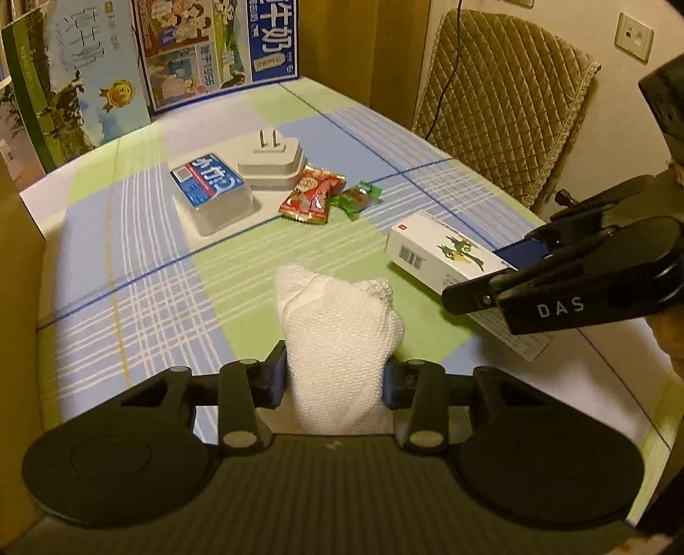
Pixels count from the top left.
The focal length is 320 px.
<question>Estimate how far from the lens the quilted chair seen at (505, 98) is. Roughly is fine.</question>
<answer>~59 centimeters</answer>
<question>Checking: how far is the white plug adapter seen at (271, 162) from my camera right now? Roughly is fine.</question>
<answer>~28 centimeters</answer>
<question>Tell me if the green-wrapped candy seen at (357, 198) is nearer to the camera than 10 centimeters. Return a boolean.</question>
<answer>false</answer>
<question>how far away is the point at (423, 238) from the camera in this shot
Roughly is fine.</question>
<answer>~20 centimeters</answer>
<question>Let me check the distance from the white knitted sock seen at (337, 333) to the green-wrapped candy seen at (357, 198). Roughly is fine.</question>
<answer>~18 centimeters</answer>
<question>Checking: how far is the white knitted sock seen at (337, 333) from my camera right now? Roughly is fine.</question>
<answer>~12 centimeters</answer>
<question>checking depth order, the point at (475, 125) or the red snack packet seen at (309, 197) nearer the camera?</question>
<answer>the red snack packet seen at (309, 197)</answer>
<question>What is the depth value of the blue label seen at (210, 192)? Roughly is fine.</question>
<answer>~25 centimeters</answer>
